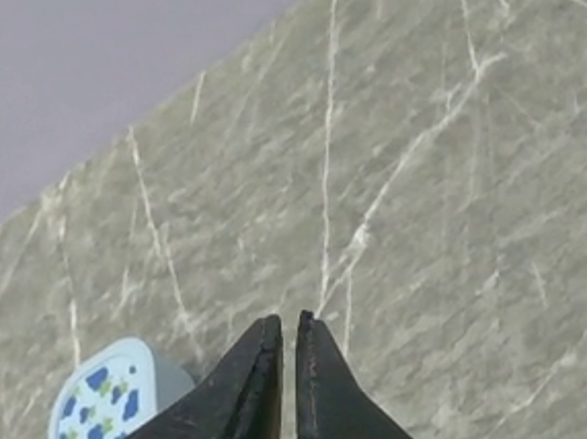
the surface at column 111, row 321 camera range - 25 inches
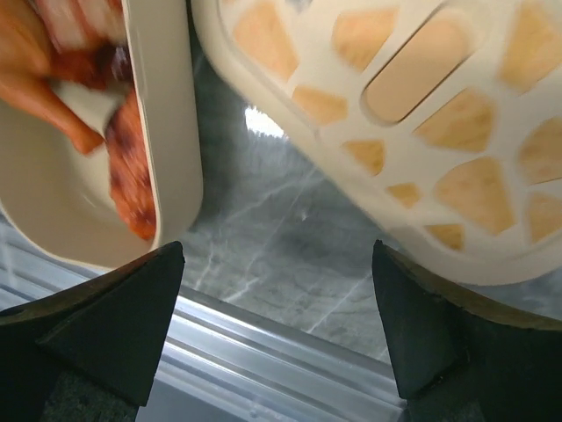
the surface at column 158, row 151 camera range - 5 inches
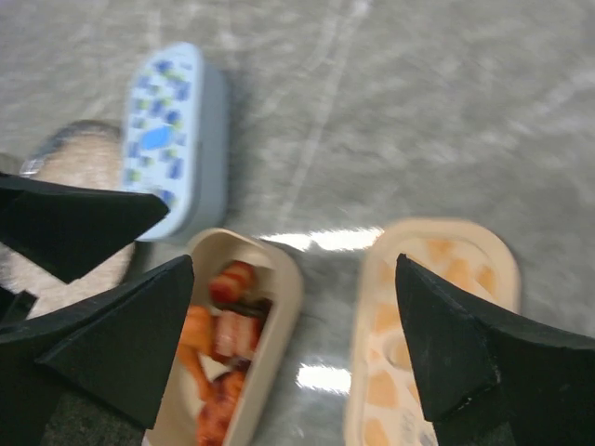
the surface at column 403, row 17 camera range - 12 inches
